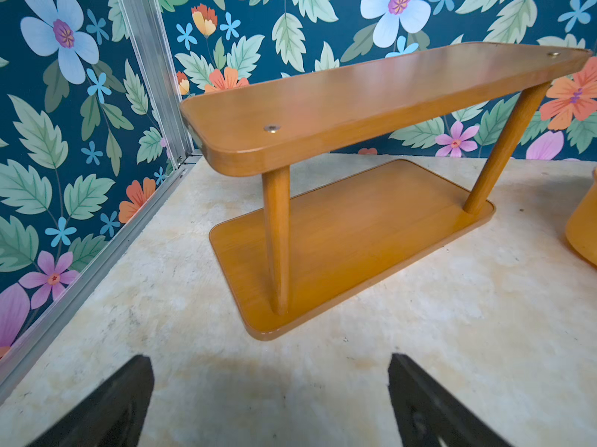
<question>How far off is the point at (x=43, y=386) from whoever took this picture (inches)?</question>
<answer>7 inches</answer>
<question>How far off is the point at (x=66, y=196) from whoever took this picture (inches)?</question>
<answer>11 inches</answer>
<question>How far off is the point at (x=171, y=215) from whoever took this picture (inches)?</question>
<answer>13 inches</answer>
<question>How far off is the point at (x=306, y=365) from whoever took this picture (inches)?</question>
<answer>7 inches</answer>
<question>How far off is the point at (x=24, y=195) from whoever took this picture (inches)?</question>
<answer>9 inches</answer>
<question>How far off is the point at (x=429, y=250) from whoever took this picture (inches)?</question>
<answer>10 inches</answer>
